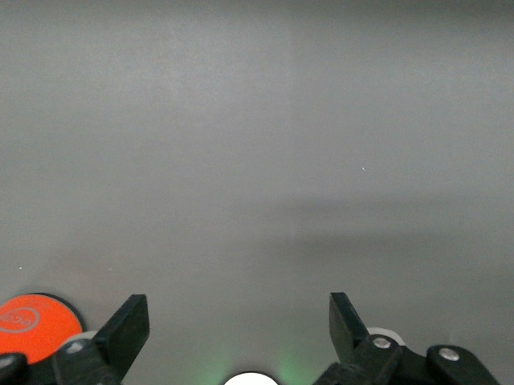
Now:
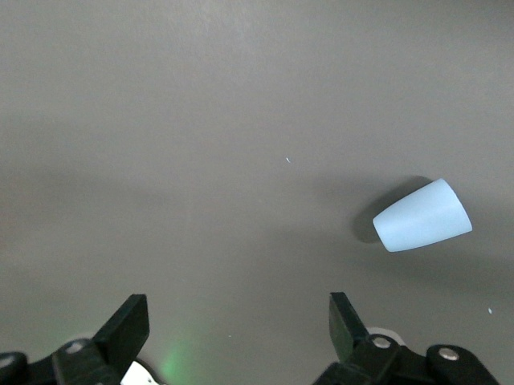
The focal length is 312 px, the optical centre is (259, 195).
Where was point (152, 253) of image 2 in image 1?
[266, 271]
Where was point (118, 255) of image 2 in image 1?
[236, 281]
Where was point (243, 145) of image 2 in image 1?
[328, 166]
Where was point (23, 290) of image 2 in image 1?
[152, 336]
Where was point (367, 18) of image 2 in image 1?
[401, 58]
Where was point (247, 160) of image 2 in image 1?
[333, 176]
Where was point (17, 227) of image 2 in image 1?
[144, 279]
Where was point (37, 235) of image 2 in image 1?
[162, 282]
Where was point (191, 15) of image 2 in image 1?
[276, 80]
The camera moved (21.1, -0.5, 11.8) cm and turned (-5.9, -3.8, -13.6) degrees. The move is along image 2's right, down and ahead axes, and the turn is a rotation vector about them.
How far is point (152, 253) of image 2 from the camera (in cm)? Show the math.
Match in image 1: (266, 271)
Lens distortion: small
Without the rotation = (266, 271) rotated by (5.9, 3.8, 13.6) degrees = (272, 240)
Shift in x = 272 - 152 = 120 px
Pixels from centre = 272 - 259 = 13 px
Depth = (focal length * move right - pixels from centre * move ahead) / shift = (312 * 21.1 - 13 * 11.8) / 120 = (6583.2 - 153.4) / 120 = 6429.8 / 120 = 53.6 cm
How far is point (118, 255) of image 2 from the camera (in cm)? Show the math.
Match in image 1: (236, 281)
Lens distortion: small
Without the rotation = (236, 281) rotated by (5.9, 3.8, 13.6) degrees = (242, 242)
Shift in x = 242 - 118 = 124 px
Pixels from centre = 242 - 259 = -17 px
Depth = (focal length * move right - pixels from centre * move ahead) / shift = (312 * 21.1 - (-17) * 11.8) / 124 = (6583.2 - (-200.6)) / 124 = 6783.8 / 124 = 54.7 cm
